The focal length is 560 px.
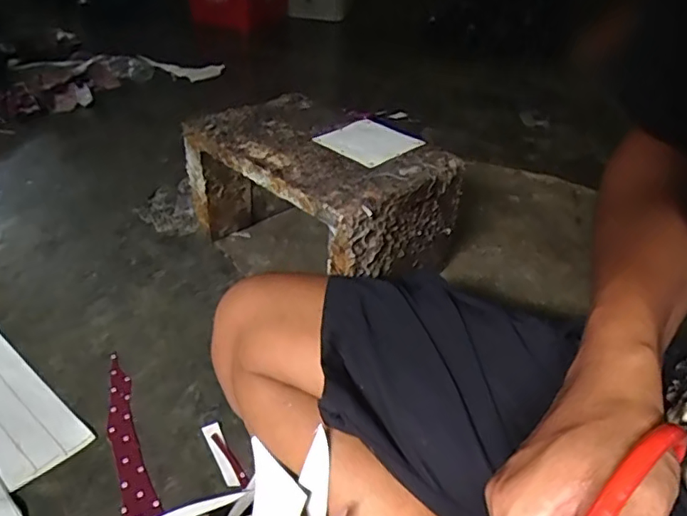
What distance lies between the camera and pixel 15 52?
4.521ft

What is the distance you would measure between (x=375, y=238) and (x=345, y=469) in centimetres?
25.9

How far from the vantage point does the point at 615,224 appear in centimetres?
37.6

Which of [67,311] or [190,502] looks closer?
[190,502]

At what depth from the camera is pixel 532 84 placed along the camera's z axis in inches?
55.33

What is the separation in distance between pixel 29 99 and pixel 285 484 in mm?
1086

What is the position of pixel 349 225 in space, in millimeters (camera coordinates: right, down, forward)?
(6, -33, 565)

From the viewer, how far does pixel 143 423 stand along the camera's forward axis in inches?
21.61

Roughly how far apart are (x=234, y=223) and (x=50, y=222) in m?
0.28

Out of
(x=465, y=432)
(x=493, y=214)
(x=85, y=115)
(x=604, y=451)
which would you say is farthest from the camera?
(x=85, y=115)

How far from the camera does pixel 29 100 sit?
3.809ft

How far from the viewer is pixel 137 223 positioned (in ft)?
2.83

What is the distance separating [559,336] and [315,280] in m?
0.21

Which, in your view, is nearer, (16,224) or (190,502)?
(190,502)

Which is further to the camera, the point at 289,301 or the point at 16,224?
the point at 16,224

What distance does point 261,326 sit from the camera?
1.545 feet

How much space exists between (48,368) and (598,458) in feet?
1.86

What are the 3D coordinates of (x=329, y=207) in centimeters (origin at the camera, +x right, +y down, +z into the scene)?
(-1.4, -5.2, 57.9)

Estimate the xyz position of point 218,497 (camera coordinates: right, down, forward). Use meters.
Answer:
(-0.107, 0.206, 0.480)

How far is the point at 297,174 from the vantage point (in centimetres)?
62.8

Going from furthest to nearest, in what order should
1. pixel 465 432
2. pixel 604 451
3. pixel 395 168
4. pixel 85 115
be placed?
pixel 85 115, pixel 395 168, pixel 465 432, pixel 604 451

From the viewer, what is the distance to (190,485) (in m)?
0.50

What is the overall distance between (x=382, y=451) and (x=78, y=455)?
0.30 meters
